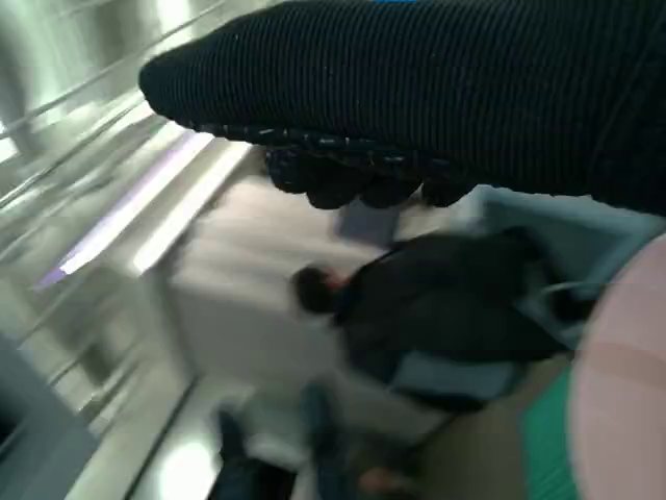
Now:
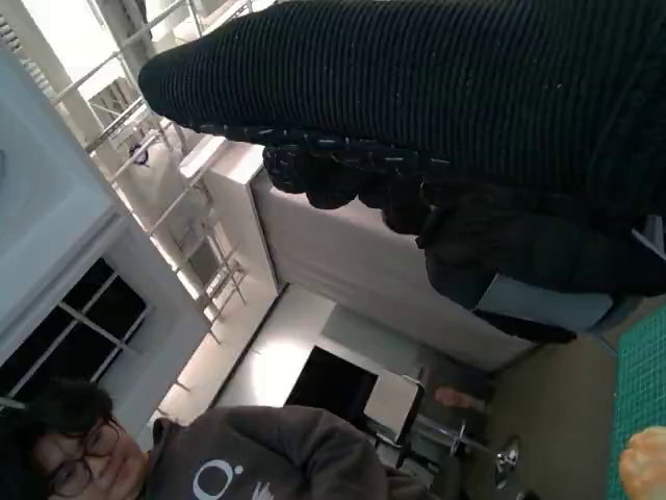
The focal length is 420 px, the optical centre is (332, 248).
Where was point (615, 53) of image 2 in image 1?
on the gripper
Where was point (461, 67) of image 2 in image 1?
on the gripper
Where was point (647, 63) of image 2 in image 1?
on the gripper
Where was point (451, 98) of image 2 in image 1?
on the gripper
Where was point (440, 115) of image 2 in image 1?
on the gripper
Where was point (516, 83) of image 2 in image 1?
on the gripper
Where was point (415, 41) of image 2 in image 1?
on the gripper
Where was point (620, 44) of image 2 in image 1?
on the gripper
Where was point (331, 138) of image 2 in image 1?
on the gripper
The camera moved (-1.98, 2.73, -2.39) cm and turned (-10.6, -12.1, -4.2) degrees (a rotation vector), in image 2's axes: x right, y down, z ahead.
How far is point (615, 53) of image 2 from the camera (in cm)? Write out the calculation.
Match in image 1: it moves with the camera, so can't triangulate
Depth by eye ≈ 4.8 cm
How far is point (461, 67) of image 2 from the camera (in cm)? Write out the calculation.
Match in image 1: it moves with the camera, so can't triangulate
Depth by eye ≈ 5.5 cm
